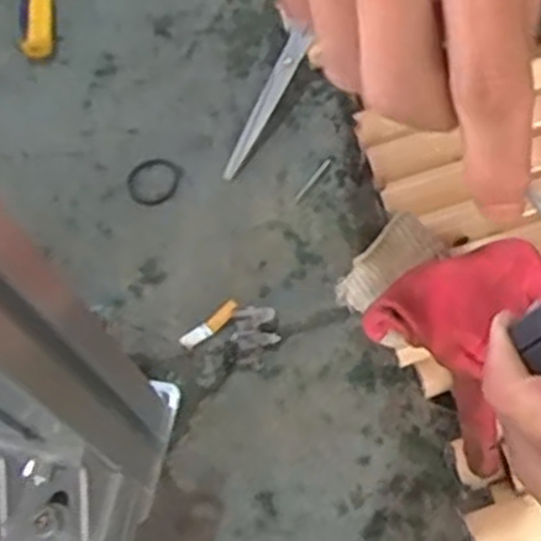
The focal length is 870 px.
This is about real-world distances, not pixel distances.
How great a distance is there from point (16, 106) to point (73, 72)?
5.3 centimetres

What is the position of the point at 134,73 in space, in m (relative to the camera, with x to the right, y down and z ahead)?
(-0.098, -0.143, 0.637)

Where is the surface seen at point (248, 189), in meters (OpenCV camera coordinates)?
(-0.014, -0.055, 0.587)

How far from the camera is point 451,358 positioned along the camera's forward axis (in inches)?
16.54

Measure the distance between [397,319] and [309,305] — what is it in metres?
0.12

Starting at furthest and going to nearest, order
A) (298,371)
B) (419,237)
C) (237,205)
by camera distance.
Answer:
(237,205), (298,371), (419,237)

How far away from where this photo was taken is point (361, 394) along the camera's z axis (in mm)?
503

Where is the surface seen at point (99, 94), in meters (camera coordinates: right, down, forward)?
(-0.121, -0.126, 0.632)

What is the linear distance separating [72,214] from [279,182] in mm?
138

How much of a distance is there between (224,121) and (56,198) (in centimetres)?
12.3

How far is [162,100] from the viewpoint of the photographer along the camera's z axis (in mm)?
621

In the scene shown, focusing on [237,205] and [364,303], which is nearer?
[364,303]

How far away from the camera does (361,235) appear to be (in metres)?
0.55

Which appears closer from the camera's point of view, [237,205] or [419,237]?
[419,237]

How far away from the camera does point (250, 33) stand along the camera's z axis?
63.2cm

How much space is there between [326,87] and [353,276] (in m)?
0.18

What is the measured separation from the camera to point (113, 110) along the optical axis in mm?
624

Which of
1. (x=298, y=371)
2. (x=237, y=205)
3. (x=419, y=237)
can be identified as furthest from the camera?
(x=237, y=205)

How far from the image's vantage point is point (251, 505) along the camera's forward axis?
490 mm

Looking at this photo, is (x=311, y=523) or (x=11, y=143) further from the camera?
(x=11, y=143)

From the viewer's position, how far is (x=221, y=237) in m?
0.57

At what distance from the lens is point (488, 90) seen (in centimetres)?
19.8

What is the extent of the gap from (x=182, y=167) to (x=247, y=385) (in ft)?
0.54
